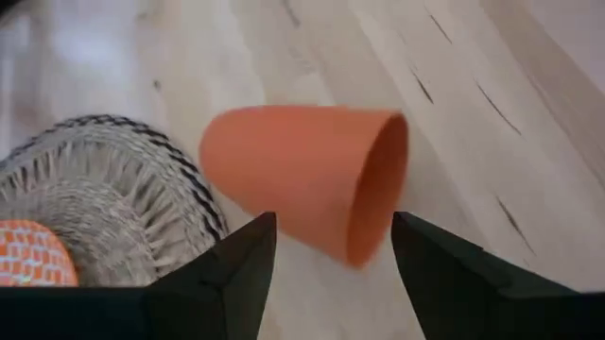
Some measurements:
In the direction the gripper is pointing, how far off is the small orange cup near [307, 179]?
26 millimeters
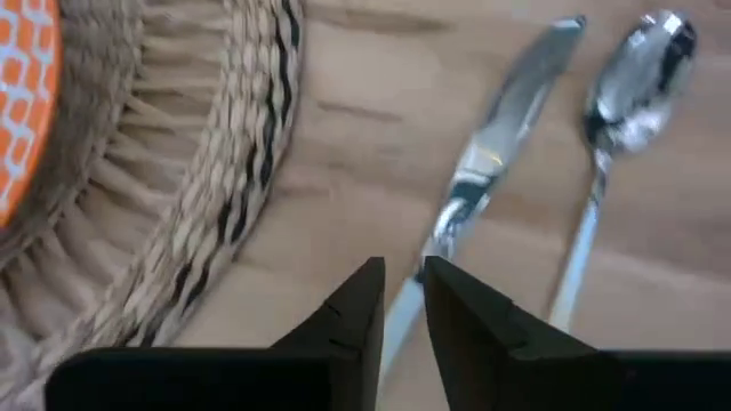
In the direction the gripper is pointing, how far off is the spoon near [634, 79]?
61 millimeters
